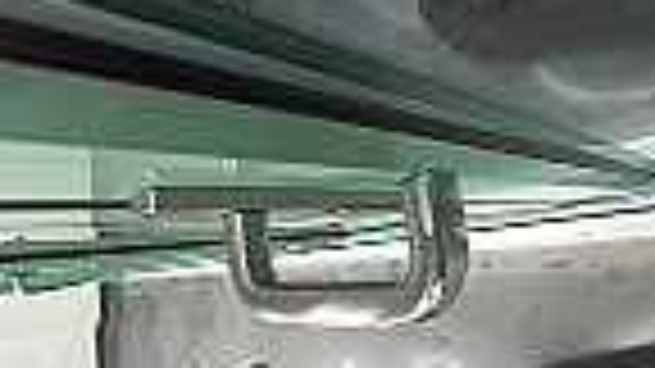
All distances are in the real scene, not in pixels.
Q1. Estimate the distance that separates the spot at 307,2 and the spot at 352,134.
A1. 7.1 cm

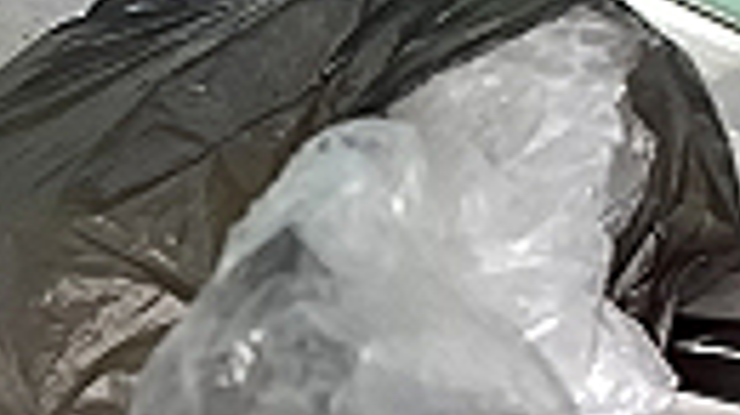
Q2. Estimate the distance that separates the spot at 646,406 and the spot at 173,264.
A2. 13.7 cm

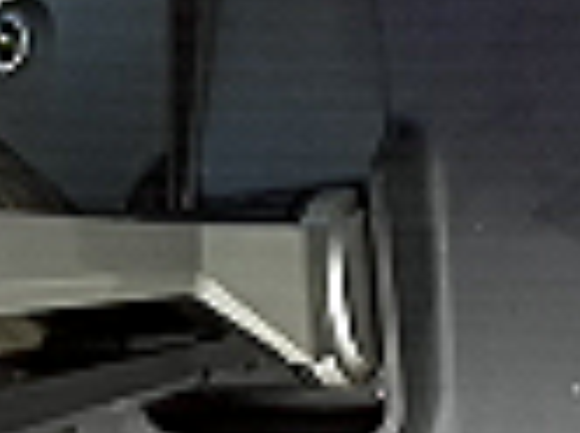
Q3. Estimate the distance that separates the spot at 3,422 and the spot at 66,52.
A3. 44.9 cm

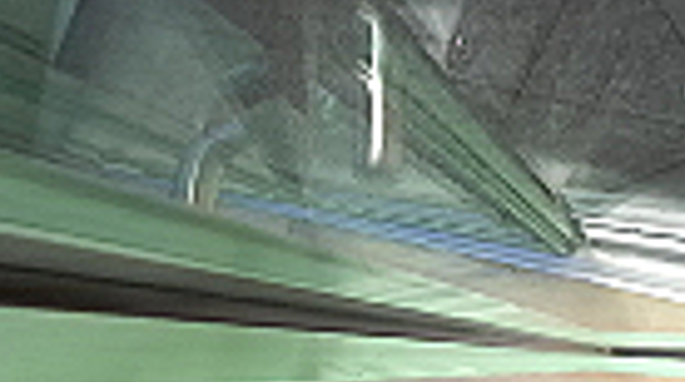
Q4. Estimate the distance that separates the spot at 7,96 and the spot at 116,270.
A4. 8.8 cm

